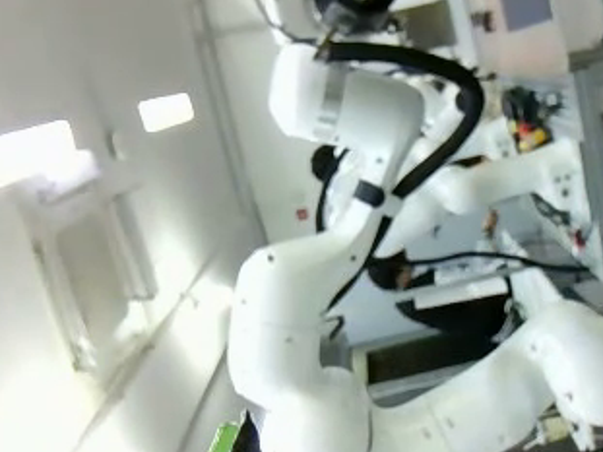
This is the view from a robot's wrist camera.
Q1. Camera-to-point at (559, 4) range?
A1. Somewhere near 1.60 m.

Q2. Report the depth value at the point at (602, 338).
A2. It's 0.74 m away.

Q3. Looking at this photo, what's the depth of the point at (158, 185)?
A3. It's roughly 4.24 m from the lens.

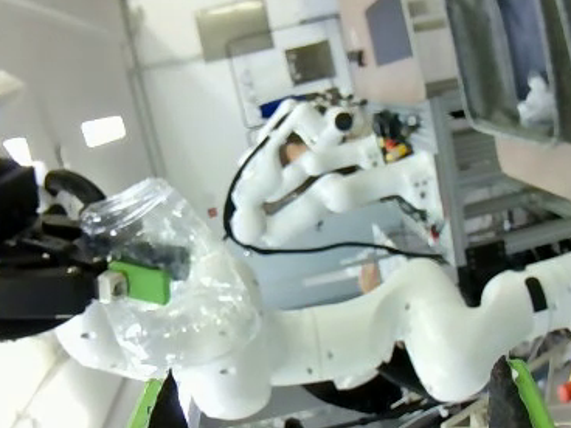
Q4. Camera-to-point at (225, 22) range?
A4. Somewhere near 5.75 m.

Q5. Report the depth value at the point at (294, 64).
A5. It's 5.81 m away.

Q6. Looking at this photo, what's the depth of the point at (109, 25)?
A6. It's roughly 5.21 m from the lens.

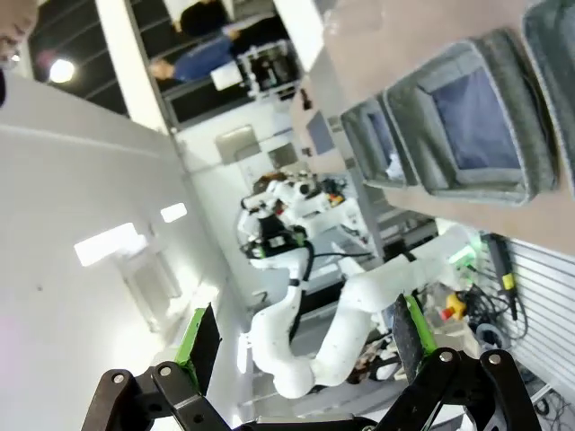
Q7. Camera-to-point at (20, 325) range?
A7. Somewhere near 1.36 m.

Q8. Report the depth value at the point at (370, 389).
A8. It's 3.40 m away.

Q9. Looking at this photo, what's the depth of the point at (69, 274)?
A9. It's roughly 2.00 m from the lens.

